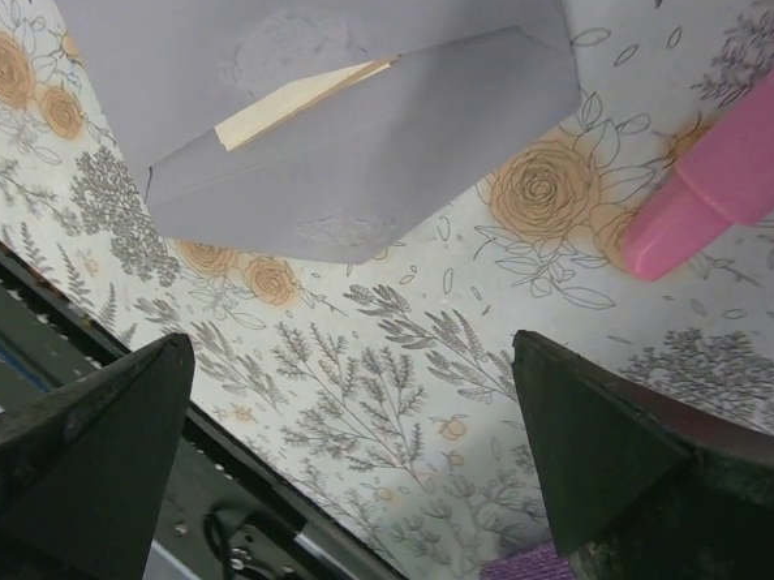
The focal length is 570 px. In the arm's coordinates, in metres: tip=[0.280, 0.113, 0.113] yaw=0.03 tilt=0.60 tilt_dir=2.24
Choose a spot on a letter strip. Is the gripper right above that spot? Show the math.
Letter strip: at (299, 98)
Going straight down, the gripper lands at: (449, 222)
Error right in the image ~ -0.069 m
Error up in the image ~ 0.049 m
Image right, in the arm's axes = (cos(yaw), sin(yaw)) = (cos(0.03), sin(0.03)) = (1.000, 0.030)
Image up, in the arm's axes = (-sin(yaw), cos(yaw)) = (-0.030, 1.000)
Move = error right * image right + error up * image up = -0.069 * (1.000, 0.030) + 0.049 * (-0.030, 1.000) = (-0.070, 0.047) m
New position = tip + move = (0.280, 0.113) + (-0.070, 0.047) = (0.210, 0.160) m
Length of the move = sqrt((-0.070)**2 + 0.047**2) = 0.084 m
Lined up (within 0.02 m)? 0.084 >= 0.02, so no
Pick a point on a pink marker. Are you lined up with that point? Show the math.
Pink marker: at (761, 163)
Going straight down, the gripper lands at: (449, 222)
Error right in the image ~ 0.099 m
Error up in the image ~ 0.039 m
Image right, in the arm's axes = (cos(yaw), sin(yaw)) = (cos(0.03), sin(0.03)) = (1.000, 0.030)
Image up, in the arm's axes = (-sin(yaw), cos(yaw)) = (-0.030, 1.000)
Move = error right * image right + error up * image up = 0.099 * (1.000, 0.030) + 0.039 * (-0.030, 1.000) = (0.098, 0.042) m
New position = tip + move = (0.280, 0.113) + (0.098, 0.042) = (0.378, 0.155) m
Length of the move = sqrt(0.098**2 + 0.042**2) = 0.107 m
Lined up (within 0.02 m)? 0.107 >= 0.02, so no
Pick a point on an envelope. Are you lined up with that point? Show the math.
Envelope: at (318, 46)
Going straight down, the gripper lands at: (449, 222)
Error right in the image ~ -0.058 m
Error up in the image ~ 0.070 m
Image right, in the arm's axes = (cos(yaw), sin(yaw)) = (cos(0.03), sin(0.03)) = (1.000, 0.030)
Image up, in the arm's axes = (-sin(yaw), cos(yaw)) = (-0.030, 1.000)
Move = error right * image right + error up * image up = -0.058 * (1.000, 0.030) + 0.070 * (-0.030, 1.000) = (-0.060, 0.068) m
New position = tip + move = (0.280, 0.113) + (-0.060, 0.068) = (0.220, 0.181) m
Length of the move = sqrt((-0.060)**2 + 0.068**2) = 0.091 m
Lined up (within 0.02 m)? 0.091 >= 0.02, so no
